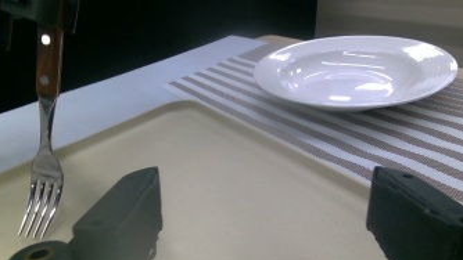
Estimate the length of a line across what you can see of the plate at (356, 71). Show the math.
Actual size ≈ 20.1 cm
Edges: (254, 73), (456, 73)
Size in the image = 456 − 254 = 202 px
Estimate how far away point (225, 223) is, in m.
0.214
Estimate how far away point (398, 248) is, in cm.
8.0
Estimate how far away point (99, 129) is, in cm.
36.2
